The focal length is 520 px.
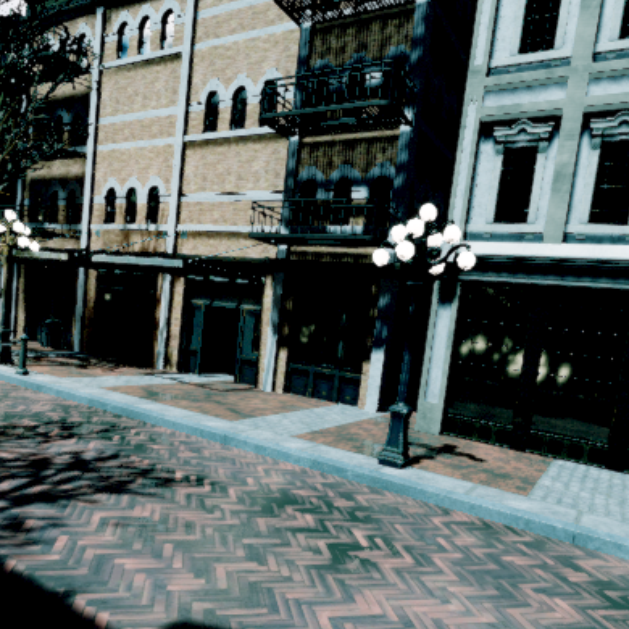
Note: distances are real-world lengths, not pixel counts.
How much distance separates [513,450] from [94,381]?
9.08 metres

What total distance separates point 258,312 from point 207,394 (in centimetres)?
308

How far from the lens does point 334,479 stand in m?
6.68

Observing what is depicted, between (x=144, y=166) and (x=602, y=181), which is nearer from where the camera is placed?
(x=602, y=181)

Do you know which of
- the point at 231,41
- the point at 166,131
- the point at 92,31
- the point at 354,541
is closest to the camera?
the point at 354,541

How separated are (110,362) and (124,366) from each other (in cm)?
105

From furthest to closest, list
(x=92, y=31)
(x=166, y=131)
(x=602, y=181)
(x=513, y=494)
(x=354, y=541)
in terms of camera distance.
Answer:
1. (x=92, y=31)
2. (x=166, y=131)
3. (x=602, y=181)
4. (x=513, y=494)
5. (x=354, y=541)

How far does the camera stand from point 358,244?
1180 cm

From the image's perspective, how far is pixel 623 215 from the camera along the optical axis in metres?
8.84

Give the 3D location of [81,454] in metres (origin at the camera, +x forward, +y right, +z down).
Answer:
(6.61, -3.03, 1.84)

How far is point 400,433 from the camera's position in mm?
7148

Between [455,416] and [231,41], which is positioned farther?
[231,41]

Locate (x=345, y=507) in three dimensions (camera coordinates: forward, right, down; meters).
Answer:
(5.68, 0.36, 2.22)

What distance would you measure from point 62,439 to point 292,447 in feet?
10.7

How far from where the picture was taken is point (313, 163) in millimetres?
13274

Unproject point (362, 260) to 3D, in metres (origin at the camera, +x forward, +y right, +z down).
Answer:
(12.35, 1.13, -1.20)

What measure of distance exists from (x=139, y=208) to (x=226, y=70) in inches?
187

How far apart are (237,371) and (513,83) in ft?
30.2

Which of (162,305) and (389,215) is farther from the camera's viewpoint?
(162,305)

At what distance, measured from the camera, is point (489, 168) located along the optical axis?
10089 millimetres

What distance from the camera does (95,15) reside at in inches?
713

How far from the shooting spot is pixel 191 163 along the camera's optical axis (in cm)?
1547

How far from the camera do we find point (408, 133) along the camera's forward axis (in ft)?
38.8
